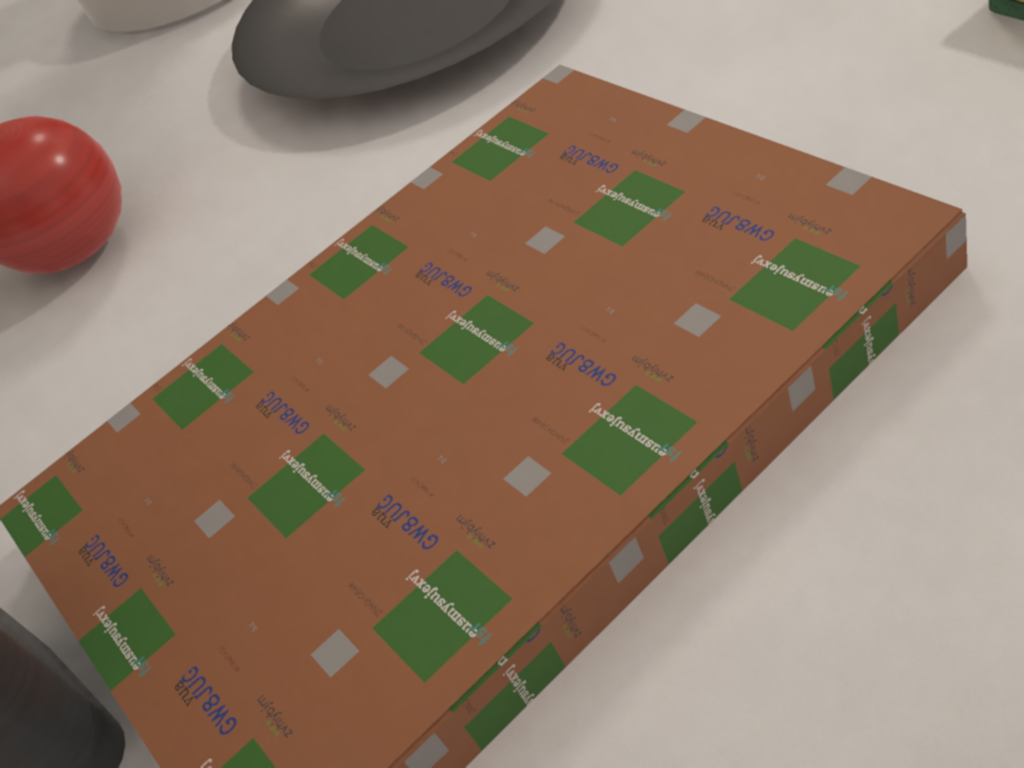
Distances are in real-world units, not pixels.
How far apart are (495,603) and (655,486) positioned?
0.046 m

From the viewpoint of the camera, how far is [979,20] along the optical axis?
373mm

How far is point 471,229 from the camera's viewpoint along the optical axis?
35.0 centimetres

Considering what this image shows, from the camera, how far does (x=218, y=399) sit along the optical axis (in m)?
0.333

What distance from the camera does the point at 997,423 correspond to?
27.0 centimetres

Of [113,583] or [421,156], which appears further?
[421,156]

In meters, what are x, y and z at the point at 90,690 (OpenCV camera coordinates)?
(-0.113, 0.082, 0.302)

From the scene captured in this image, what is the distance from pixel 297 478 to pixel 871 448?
0.486ft

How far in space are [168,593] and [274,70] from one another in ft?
0.868

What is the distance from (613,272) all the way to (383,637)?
12.1 cm

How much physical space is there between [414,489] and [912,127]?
193 millimetres

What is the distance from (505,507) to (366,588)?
0.038m

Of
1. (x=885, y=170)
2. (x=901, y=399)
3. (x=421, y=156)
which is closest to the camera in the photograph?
(x=901, y=399)

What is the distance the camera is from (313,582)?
0.276 m

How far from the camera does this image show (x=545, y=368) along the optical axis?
300mm

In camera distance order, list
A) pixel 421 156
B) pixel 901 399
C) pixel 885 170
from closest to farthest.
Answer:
pixel 901 399
pixel 885 170
pixel 421 156

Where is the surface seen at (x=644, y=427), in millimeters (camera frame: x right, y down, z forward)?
(32, 11, 276)

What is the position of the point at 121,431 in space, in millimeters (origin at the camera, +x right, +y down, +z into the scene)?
(-117, 14, 337)

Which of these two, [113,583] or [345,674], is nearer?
[345,674]

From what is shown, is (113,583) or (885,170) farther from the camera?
(885,170)

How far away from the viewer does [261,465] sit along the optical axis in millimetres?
309

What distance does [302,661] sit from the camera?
26.1cm

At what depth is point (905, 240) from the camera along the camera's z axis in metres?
0.290
